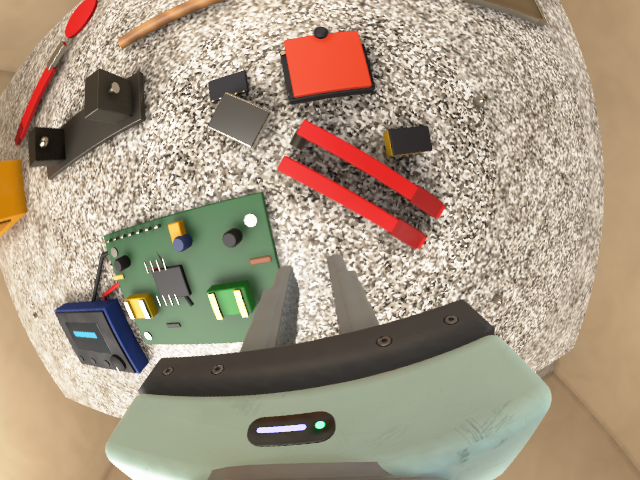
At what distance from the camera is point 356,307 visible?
0.339 feet

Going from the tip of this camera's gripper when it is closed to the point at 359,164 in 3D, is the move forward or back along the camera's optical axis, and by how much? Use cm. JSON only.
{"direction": "forward", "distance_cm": 7.1}

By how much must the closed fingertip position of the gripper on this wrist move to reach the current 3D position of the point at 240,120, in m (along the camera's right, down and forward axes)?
(-0.080, -0.153, 0.053)

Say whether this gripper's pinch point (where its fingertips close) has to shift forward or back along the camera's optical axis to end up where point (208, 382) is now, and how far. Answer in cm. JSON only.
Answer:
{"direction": "back", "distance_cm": 12.4}

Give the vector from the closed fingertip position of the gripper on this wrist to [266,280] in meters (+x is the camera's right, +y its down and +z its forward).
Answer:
(-0.062, 0.025, 0.123)

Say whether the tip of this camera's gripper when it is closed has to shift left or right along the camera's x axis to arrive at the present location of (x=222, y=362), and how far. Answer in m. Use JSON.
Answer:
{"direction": "left", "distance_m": 0.026}

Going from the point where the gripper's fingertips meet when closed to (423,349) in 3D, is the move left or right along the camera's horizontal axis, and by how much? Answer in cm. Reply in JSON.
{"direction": "right", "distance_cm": 3.2}

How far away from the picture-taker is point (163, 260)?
291mm

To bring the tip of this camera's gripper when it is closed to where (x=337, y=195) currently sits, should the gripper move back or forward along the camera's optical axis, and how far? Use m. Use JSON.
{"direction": "forward", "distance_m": 0.080}

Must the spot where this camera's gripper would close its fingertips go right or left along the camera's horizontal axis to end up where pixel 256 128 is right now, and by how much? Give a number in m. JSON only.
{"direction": "left", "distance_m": 0.062}

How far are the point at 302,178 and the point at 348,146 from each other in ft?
0.195

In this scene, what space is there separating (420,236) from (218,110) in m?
0.271

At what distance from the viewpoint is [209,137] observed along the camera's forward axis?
0.271 m

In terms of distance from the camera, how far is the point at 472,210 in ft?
0.970

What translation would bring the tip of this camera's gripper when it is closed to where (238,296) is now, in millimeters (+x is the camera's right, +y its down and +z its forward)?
(-92, 42, 99)

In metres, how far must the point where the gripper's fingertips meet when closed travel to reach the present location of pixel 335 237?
0.126

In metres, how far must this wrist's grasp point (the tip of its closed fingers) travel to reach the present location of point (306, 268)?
0.131

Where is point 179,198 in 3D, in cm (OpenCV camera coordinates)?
(-18.4, -5.4, 28.9)

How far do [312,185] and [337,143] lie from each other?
52 millimetres

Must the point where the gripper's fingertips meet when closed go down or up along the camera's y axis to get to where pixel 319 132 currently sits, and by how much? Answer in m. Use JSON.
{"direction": "up", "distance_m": 0.138}
